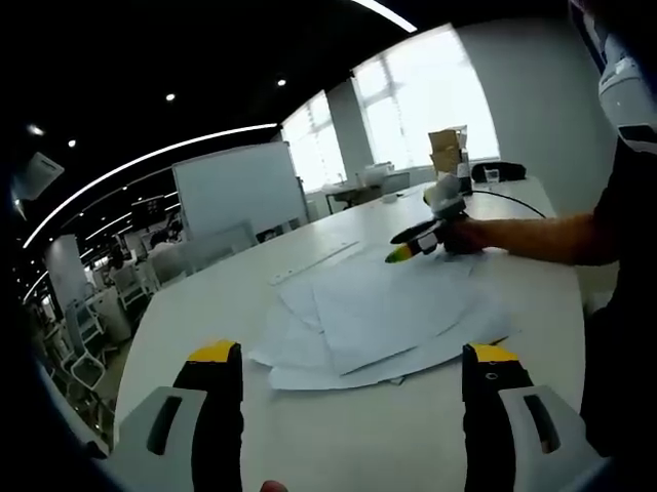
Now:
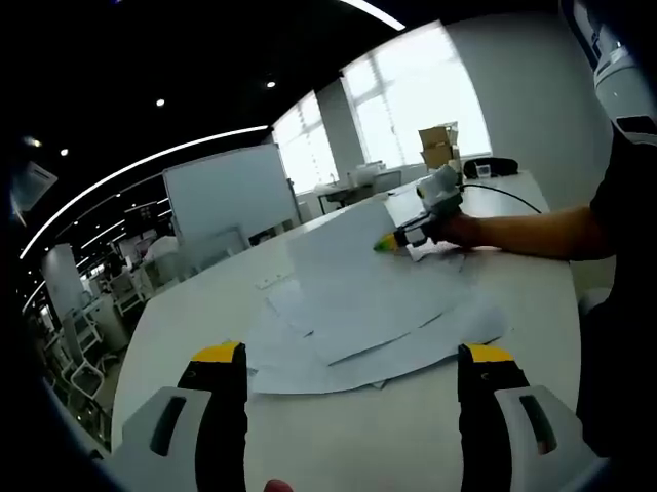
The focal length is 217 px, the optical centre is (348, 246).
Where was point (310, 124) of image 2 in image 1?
[319, 123]
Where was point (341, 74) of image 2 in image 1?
[352, 74]
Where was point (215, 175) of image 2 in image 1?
[224, 172]
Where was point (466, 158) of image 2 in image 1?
[475, 162]
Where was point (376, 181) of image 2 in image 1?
[384, 182]
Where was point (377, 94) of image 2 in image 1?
[387, 96]
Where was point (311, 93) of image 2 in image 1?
[321, 93]
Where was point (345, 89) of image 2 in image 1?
[355, 90]
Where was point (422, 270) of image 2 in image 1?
[433, 273]
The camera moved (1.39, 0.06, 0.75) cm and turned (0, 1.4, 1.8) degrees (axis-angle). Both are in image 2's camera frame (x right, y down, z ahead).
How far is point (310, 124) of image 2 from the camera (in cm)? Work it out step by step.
Match in image 1: (319, 123)
Lens distortion: too large to triangulate
Depth by eye ≈ 341.4 cm
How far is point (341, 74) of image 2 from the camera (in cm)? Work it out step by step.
Match in image 1: (352, 74)
Lens distortion: too large to triangulate
Depth by eye ≈ 248.8 cm
